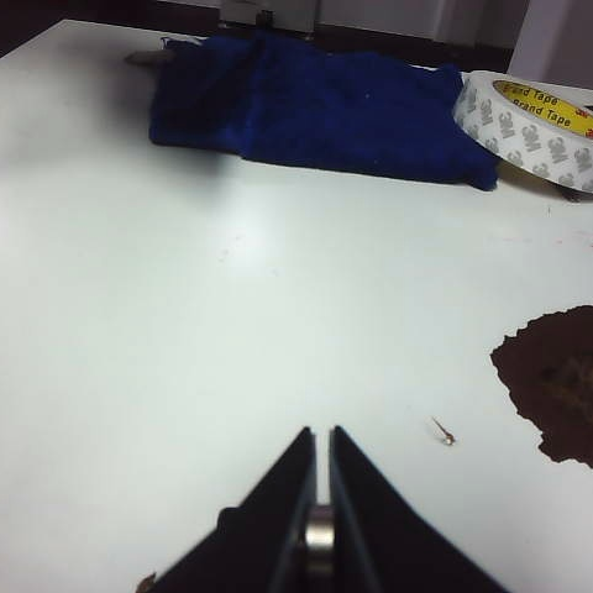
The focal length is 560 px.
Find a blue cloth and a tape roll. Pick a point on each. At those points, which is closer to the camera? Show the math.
Blue cloth: at (264, 98), depth ≈ 35.2 cm
Tape roll: at (554, 138), depth ≈ 31.0 cm
Compare the depths: 31.0 < 35.2
Answer: tape roll
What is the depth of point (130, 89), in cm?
37.8
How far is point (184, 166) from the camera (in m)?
0.306
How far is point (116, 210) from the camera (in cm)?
26.4
